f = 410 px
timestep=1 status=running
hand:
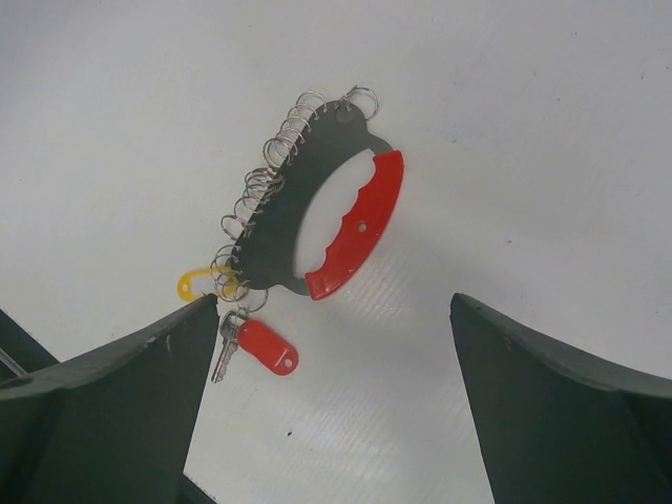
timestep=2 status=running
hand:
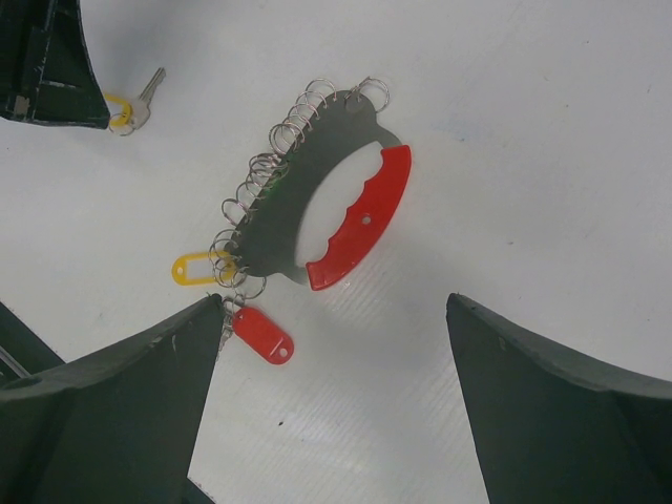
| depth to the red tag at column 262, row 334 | 0.280 metres. |
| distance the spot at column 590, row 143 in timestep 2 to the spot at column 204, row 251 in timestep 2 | 0.275 metres. |
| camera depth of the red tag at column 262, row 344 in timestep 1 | 0.285 metres. |
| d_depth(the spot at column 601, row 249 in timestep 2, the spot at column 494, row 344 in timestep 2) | 0.154 metres. |
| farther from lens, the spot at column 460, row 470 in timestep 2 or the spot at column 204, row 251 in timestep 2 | The spot at column 204, row 251 in timestep 2. |
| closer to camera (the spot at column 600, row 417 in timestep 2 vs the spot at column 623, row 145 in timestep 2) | The spot at column 600, row 417 in timestep 2. |
